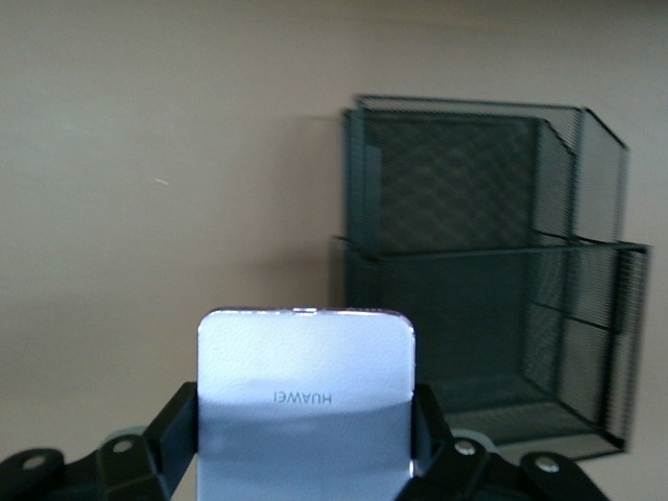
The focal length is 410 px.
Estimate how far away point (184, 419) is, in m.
0.132
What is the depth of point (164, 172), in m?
0.403
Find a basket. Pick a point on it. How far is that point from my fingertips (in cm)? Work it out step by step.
Where the fingertips would meet: pixel (309, 399), depth ≈ 16.4 cm
Basket: pixel (491, 314), depth ≈ 50.1 cm
Forward = object depth - fingertip depth = 50.1 - 16.4 = 33.7 cm
Right of the fingertips ≈ 20.3 cm
Down from the fingertips ≈ 1.8 cm
Straight-line distance = sqrt(forward^2 + right^2 + down^2) = sqrt(33.7^2 + 20.3^2 + 1.8^2) = 39.4 cm
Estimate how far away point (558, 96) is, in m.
0.479
